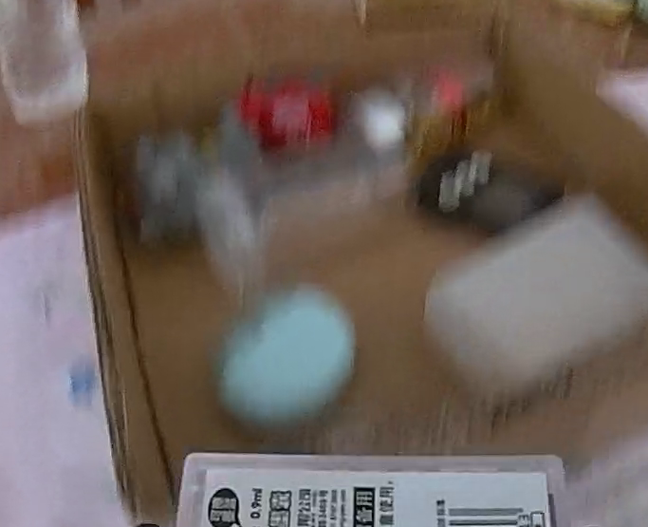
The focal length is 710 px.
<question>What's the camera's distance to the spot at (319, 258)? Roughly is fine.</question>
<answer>13 in</answer>
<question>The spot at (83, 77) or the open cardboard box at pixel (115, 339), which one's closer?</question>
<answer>the open cardboard box at pixel (115, 339)</answer>
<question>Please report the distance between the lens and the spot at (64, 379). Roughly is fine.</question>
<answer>12 in</answer>
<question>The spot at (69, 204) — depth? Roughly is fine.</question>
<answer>15 in</answer>
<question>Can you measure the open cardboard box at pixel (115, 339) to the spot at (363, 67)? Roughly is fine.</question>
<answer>9 in</answer>
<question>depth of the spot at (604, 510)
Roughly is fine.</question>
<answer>10 in</answer>
